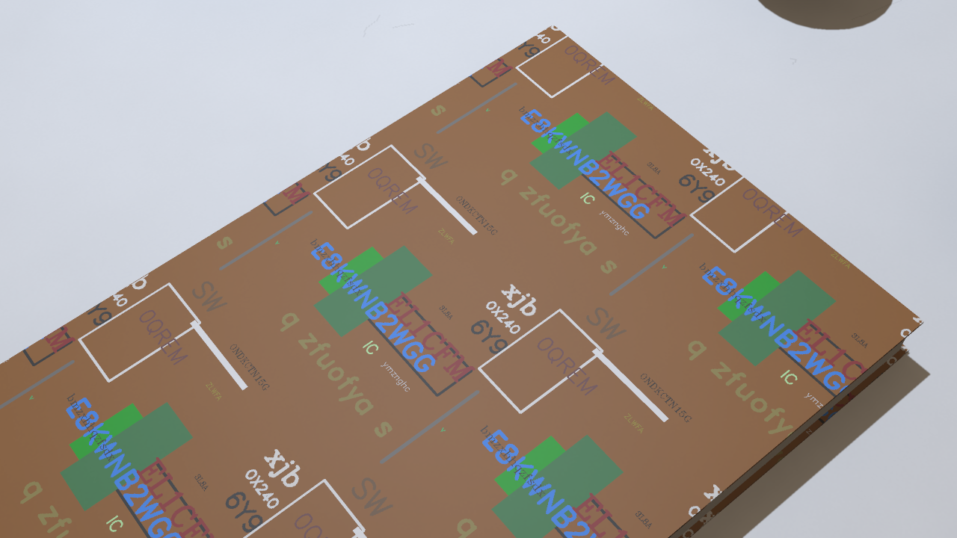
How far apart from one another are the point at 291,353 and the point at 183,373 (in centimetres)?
2.7

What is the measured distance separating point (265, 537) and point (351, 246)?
0.081 m

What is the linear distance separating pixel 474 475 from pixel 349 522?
1.18 inches

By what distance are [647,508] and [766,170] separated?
4.61 inches

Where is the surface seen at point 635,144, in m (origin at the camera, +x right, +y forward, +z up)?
(0.043, 0.315, 0.034)

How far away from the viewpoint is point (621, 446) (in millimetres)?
264

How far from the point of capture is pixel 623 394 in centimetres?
27.1

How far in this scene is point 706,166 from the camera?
0.310 m

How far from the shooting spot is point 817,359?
0.274 m

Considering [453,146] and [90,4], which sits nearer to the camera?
[453,146]

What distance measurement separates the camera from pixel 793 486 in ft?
0.891

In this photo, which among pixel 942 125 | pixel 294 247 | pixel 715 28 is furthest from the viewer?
pixel 715 28

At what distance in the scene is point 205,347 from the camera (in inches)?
11.19

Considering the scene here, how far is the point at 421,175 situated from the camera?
1.025ft

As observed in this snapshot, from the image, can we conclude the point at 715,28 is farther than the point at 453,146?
Yes

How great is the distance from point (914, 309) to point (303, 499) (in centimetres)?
16.3

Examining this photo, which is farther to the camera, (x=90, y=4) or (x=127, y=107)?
(x=90, y=4)

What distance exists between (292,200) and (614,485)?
11.7 cm

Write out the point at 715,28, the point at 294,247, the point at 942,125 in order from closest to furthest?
the point at 294,247, the point at 942,125, the point at 715,28

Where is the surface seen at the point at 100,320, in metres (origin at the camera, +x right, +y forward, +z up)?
(-0.096, 0.290, -0.013)

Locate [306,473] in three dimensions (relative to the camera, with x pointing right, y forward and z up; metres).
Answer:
(-0.040, 0.263, -0.047)

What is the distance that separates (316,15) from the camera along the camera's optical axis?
14.62 inches

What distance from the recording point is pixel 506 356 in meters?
0.279
